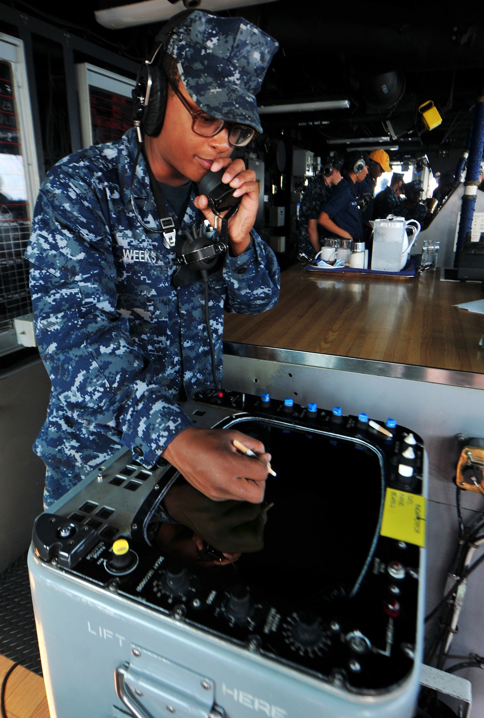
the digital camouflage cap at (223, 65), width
Close to 7.9 inches.
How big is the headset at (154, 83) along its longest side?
Roughly 8.2 inches.
